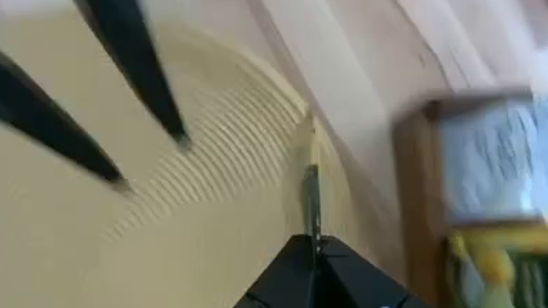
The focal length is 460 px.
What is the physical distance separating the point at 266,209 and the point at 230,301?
6.9cm

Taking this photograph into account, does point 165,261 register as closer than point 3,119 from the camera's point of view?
No

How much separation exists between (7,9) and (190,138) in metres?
0.16

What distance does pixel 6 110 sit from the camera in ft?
0.41

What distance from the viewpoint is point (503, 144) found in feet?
0.90

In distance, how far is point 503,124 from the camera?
0.28 m

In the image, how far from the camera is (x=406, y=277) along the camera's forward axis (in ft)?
1.08

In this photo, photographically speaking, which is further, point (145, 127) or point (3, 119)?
point (145, 127)

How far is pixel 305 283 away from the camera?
0.08 metres

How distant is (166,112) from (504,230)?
23.0 cm

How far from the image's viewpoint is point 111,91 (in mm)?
337

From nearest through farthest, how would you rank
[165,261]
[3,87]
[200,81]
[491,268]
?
[3,87] < [491,268] < [165,261] < [200,81]

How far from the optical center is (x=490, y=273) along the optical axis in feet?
0.93

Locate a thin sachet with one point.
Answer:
(310, 207)

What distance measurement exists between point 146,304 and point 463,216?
21.9 cm

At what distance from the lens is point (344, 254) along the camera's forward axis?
93 mm

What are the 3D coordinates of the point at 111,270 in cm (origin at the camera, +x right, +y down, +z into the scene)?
(-11.2, 8.0, 31.4)

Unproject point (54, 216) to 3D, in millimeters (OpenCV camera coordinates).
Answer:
(-151, 43, 318)
